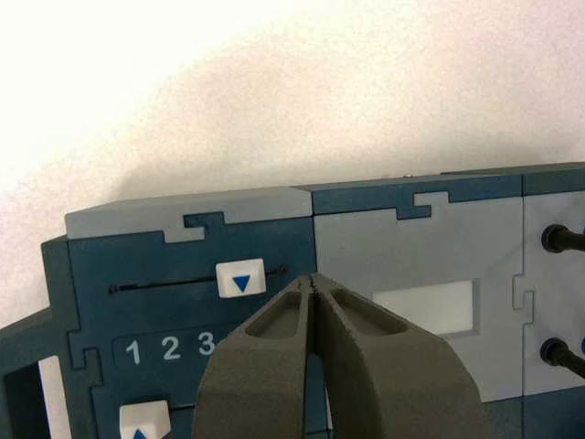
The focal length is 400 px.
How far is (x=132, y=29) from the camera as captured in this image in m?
0.226

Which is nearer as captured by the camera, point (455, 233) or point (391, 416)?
point (391, 416)

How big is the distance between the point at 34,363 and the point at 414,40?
26.9 centimetres

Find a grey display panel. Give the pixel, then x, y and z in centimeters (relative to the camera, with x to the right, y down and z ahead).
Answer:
(425, 307), at (6.1, 4.0, 18.2)

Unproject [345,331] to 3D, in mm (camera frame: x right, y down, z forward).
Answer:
(12, 26, 91)

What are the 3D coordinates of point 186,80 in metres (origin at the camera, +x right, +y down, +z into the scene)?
(-0.063, -0.082, 0.234)

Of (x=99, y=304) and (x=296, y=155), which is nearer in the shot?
(x=99, y=304)

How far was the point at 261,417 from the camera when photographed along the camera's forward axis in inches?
2.70

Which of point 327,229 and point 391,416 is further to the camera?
point 327,229

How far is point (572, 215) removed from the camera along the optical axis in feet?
0.615

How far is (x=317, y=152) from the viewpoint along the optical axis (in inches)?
9.91

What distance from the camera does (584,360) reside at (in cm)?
17.9

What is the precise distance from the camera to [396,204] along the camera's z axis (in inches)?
6.82

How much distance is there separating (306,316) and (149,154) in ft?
0.570

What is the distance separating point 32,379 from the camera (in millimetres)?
170

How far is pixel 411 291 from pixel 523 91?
7.15 inches

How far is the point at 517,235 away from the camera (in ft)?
0.604

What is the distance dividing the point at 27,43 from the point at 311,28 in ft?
0.534
